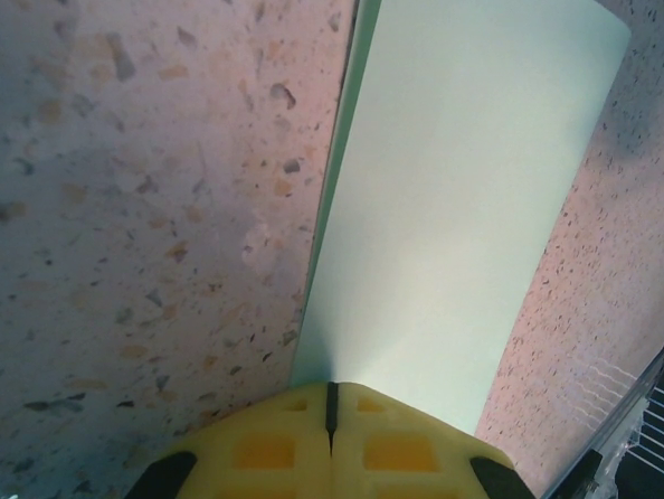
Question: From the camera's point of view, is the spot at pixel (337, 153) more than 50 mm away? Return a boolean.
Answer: true

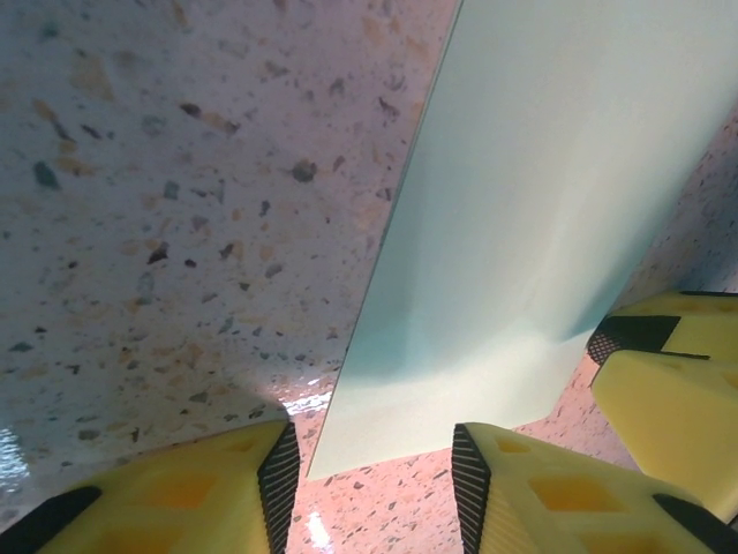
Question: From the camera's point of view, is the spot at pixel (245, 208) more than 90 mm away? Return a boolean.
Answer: false

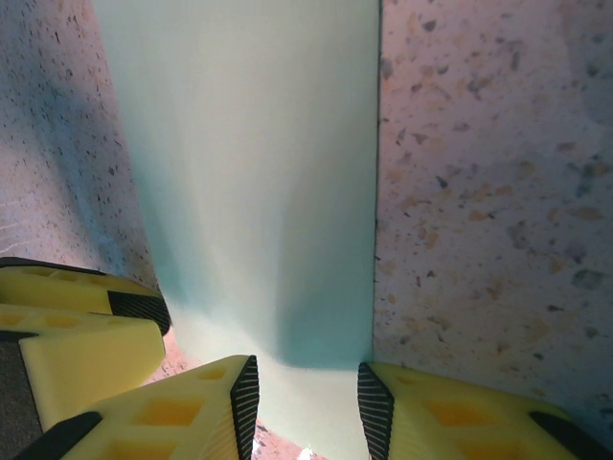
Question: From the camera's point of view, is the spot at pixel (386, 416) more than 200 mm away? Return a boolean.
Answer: false

